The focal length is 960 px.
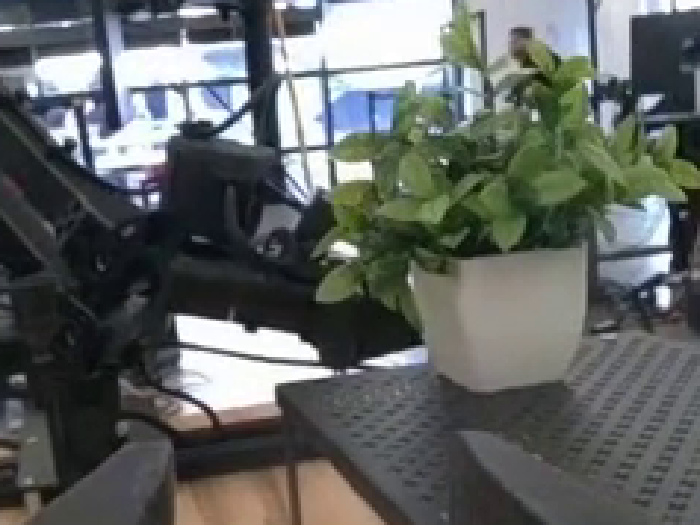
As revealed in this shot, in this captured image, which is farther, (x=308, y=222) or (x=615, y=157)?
(x=308, y=222)

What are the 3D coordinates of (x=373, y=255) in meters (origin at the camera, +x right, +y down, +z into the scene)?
(0.010, -0.003, 0.469)

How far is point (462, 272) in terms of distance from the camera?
17.77 inches

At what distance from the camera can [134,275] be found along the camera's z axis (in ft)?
2.273

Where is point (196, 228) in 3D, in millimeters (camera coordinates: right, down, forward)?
(-111, -24, 674)

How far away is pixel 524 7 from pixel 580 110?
5019mm

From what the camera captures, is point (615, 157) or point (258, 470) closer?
point (615, 157)

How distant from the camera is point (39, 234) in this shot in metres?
0.729

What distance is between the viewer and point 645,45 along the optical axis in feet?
15.897

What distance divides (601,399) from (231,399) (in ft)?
1.672

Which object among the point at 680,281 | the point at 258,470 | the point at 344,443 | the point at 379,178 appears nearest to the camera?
the point at 344,443

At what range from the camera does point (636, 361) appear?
510 millimetres

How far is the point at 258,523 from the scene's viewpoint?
2.168 feet

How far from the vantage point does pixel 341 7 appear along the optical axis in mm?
5139

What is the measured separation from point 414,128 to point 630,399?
15.8cm

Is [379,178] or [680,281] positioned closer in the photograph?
[379,178]

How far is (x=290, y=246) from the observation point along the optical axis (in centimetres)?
69.0

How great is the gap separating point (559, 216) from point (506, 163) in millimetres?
35

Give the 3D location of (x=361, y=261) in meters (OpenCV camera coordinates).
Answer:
(0.004, 0.000, 0.470)

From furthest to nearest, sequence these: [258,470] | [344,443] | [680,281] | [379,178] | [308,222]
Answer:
[680,281] → [258,470] → [308,222] → [379,178] → [344,443]

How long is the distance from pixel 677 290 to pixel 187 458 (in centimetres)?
419.3

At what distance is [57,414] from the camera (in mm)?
721

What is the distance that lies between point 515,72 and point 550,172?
0.057 metres
